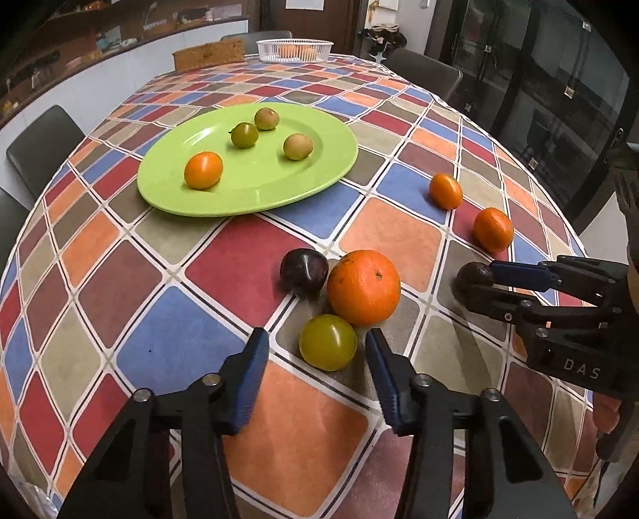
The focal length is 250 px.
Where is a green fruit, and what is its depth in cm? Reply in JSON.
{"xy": [328, 341], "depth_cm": 11.1}
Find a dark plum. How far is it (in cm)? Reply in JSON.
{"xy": [304, 272], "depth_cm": 13.1}
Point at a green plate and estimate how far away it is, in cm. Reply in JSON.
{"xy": [320, 176], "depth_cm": 18.2}
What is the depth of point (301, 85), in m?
0.39
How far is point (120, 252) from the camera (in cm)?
15.1
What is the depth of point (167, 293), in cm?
13.8
